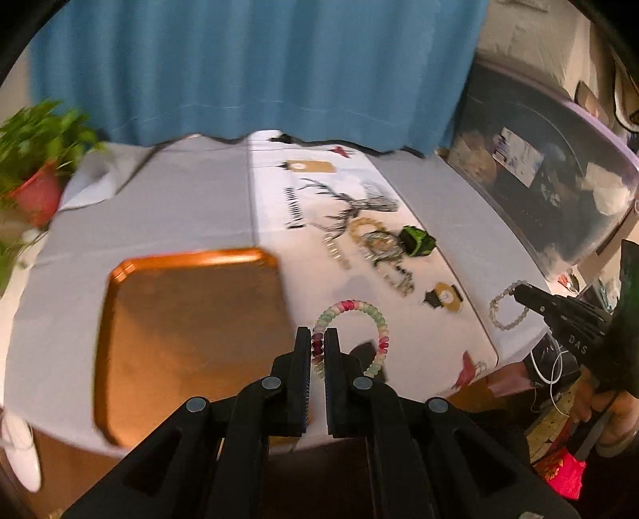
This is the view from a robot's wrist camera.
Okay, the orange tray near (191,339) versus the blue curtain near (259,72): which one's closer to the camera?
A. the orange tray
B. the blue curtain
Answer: A.
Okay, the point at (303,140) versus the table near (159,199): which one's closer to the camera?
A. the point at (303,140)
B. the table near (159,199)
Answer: B.
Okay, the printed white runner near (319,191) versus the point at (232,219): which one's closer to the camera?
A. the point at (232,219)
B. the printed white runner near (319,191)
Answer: A.
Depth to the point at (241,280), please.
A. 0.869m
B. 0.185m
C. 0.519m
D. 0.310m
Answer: D.
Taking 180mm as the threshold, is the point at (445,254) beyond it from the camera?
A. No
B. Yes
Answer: B.
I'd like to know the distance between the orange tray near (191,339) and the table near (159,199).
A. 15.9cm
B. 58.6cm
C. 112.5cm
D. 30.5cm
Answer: D.
